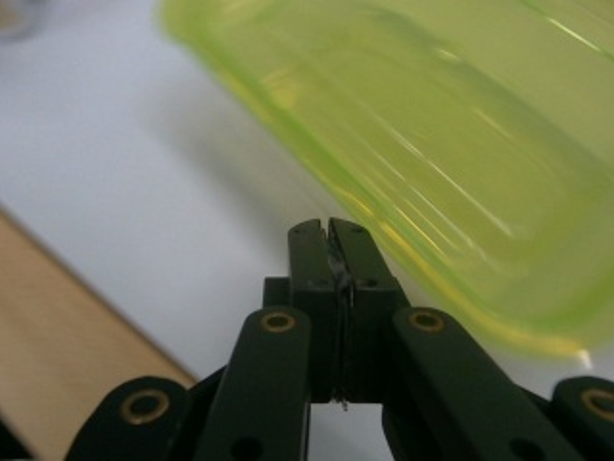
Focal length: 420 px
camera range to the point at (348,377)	7.8 cm
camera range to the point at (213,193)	16.7 cm
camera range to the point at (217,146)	17.3 cm
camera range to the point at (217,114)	17.9 cm
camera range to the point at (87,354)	14.9 cm
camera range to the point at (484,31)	20.3 cm
